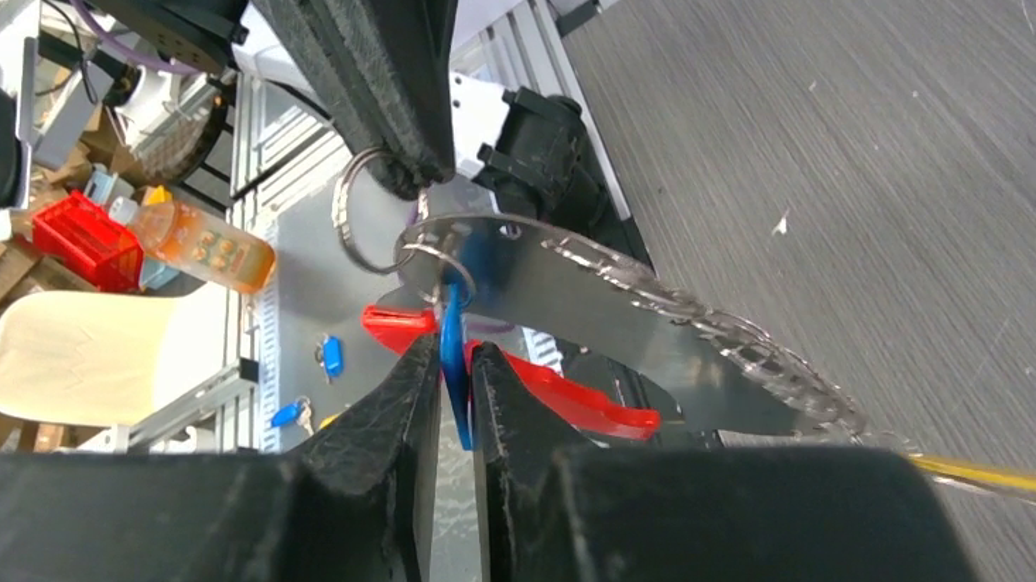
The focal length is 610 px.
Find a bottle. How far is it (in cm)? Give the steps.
Position in the image: (188, 239)
Endpoints: (135, 215), (270, 276)
Apparent size = √((270 - 135)² + (276 - 215)²) = 148 px
Real size ≈ 17.8 cm
Depth = focal length × real size / apparent size = 610 × 17.8 / 148 = 73.4 cm
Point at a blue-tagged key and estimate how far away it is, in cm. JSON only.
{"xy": [454, 369], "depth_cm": 13.4}
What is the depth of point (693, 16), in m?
0.574
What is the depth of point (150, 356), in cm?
168.4
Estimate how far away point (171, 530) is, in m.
0.032
